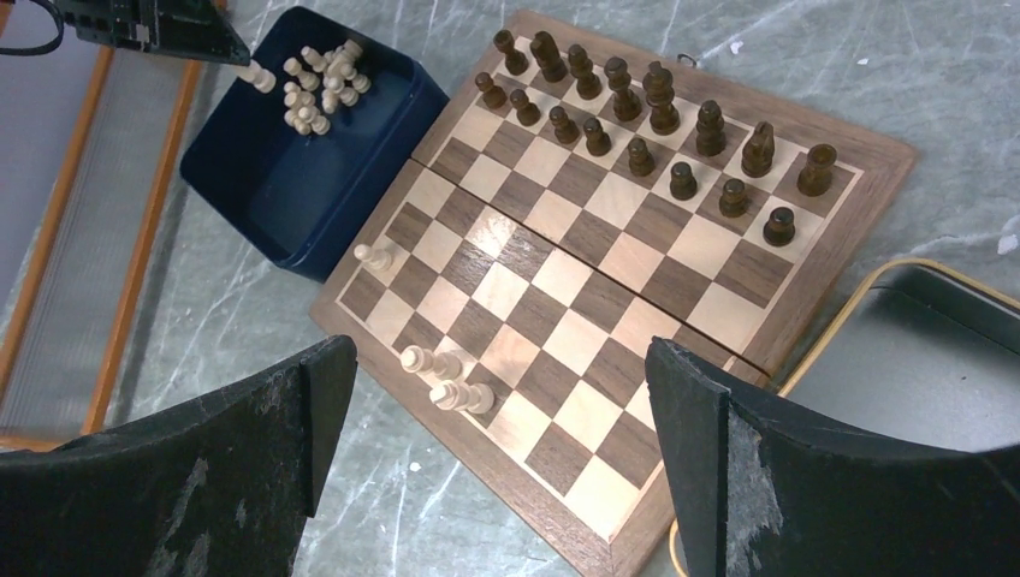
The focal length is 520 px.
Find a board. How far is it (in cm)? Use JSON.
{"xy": [482, 295], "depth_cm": 34.3}
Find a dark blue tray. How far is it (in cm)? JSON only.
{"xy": [295, 186], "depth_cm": 47.2}
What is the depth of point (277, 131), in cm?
49.0
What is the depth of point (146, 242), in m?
0.51
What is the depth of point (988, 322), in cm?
24.0
